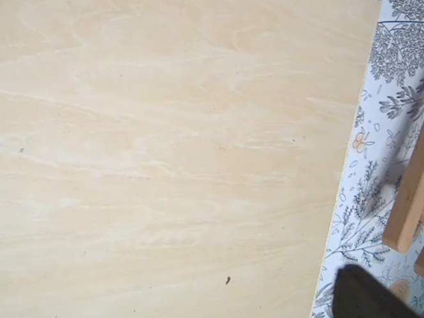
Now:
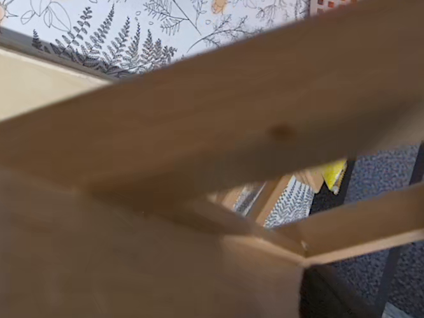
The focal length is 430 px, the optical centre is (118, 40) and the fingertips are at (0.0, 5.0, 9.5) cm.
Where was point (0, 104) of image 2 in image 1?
[239, 16]
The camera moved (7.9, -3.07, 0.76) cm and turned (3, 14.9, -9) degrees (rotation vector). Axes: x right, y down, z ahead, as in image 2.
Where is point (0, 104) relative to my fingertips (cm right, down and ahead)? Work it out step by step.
In image 1: (239, 16)
Lens distortion: small
Without the rotation = (239, 16) rotated by (-3, -14.9, 9) degrees = (125, 49)
Disparity in x = 125 - 0 = 125 px
Pixels from centre = 125 - 118 = 7 px
Depth = (focal length · move right - pixels from centre · move ahead) / disparity = (430 · 7.9 - 7 · 0.76) / 125 = (3397 - 5.32) / 125 = 3391.68 / 125 = 27.1 cm
Right of the camera ≈ -7.5 cm
Down from the camera ≈ 3.8 cm
Offset = (right, down, depth) - fingertips = (-7.5, 3.8, 27.1) - (0.0, 5.0, 9.5) = (-7.5, -1.2, 17.6) cm
Between the fingers? no
